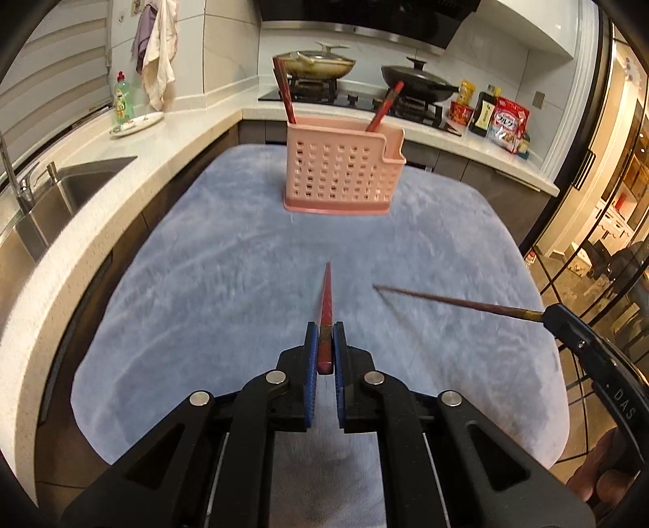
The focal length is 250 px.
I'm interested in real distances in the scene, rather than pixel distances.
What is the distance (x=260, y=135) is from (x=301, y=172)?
517mm

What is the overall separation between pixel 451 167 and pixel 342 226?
2.072 ft

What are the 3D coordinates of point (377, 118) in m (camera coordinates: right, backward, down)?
(0.079, -0.332, -0.223)

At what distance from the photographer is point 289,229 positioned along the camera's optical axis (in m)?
0.365

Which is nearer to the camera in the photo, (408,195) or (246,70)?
(408,195)

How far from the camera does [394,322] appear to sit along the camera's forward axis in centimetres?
28.5

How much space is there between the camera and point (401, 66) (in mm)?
726

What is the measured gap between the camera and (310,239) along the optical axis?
35.7 cm

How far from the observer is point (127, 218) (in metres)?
0.299

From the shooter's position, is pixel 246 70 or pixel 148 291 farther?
pixel 246 70

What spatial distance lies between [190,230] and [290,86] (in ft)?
2.748

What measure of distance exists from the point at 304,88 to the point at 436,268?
0.894 metres

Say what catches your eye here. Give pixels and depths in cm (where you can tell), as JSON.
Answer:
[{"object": "pink perforated utensil holder", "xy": [339, 171], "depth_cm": 34.8}, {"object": "steel sink", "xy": [73, 187]}, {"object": "red chopstick", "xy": [327, 301]}, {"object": "brown chopstick", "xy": [446, 301]}, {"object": "blue mat", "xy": [203, 284], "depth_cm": 28.0}]

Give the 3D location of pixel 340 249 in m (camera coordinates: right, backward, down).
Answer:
(0.022, -0.352, -0.019)

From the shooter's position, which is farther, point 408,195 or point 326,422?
point 408,195

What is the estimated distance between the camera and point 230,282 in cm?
29.0

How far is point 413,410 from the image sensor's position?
0.061 m

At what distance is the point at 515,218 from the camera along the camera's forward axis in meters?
0.866
